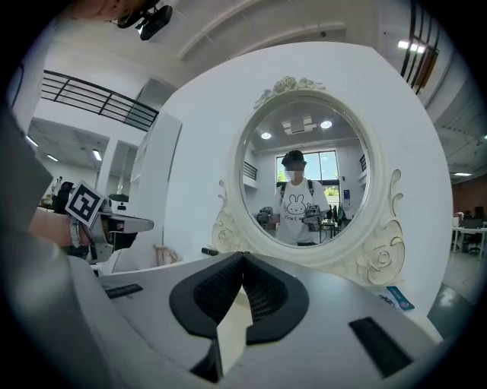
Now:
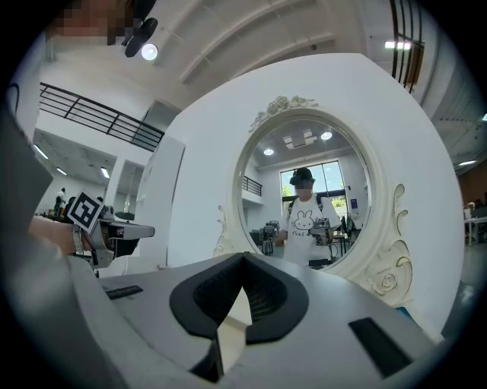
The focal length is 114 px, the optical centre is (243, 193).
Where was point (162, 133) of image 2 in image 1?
[156, 112]
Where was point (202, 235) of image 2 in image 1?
[200, 213]
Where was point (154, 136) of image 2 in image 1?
[147, 115]
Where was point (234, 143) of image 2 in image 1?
[237, 120]
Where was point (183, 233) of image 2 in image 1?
[180, 212]
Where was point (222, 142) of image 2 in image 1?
[223, 119]
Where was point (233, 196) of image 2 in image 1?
[236, 174]
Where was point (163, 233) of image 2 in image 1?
[159, 215]
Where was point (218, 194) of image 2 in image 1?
[219, 171]
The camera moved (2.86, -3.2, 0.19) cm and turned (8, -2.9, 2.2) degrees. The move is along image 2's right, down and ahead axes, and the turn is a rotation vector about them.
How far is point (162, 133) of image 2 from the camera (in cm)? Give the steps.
Match in image 1: (156, 112)
Lens distortion: too large to triangulate
Depth: about 307.9 cm
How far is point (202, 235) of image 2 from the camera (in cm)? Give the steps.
Match in image 1: (200, 213)
Lens distortion: small
Corrected for the turn = (200, 213) rotated by (-8, 2.9, -2.2) degrees = (206, 231)
Shift in x = 206 - 202 = 4 px, too small to triangulate
Depth: about 56.6 cm
